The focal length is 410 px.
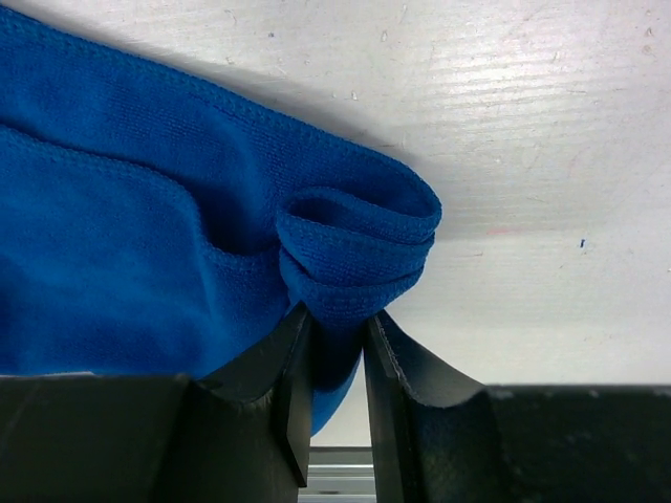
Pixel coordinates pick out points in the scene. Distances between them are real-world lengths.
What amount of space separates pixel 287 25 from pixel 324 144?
38 millimetres

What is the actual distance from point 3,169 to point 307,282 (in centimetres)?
12.9

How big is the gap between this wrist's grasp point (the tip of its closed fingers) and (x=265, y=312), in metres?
0.041

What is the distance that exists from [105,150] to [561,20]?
15.9 cm

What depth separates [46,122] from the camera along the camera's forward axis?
0.485 feet

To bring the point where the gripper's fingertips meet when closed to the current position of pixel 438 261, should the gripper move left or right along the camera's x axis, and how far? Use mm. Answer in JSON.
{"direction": "right", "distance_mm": 42}

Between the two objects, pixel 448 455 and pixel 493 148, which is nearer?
pixel 448 455

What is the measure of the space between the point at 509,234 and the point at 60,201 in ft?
0.597

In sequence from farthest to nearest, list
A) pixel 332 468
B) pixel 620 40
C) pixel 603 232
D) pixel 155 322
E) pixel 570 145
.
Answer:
pixel 332 468 > pixel 155 322 > pixel 603 232 > pixel 570 145 > pixel 620 40

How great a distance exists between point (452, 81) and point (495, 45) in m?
0.016

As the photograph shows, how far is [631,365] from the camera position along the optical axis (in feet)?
0.699

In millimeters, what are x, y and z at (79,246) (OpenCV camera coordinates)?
(-115, -5, 177)

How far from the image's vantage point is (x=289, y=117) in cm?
13.9

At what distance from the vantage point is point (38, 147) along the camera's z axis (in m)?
0.151

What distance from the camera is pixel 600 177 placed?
5.89 inches

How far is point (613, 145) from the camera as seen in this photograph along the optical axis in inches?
5.58

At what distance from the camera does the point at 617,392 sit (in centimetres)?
3.4

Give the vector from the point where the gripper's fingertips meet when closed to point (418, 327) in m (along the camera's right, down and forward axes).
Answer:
(0.038, 0.016, 0.054)

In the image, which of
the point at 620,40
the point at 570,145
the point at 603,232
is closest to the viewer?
the point at 620,40

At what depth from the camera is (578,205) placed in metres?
0.157

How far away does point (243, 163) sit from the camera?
0.150 meters

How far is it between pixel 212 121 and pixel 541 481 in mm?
142

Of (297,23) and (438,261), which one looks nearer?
(297,23)

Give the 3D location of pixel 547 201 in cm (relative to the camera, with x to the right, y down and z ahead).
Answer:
(7.8, -2.2, 15.7)

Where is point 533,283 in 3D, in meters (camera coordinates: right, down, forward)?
(0.084, 0.011, 0.182)

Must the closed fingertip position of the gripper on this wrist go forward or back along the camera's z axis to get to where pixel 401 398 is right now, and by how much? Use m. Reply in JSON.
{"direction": "back", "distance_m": 0.080}

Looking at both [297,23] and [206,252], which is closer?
[297,23]
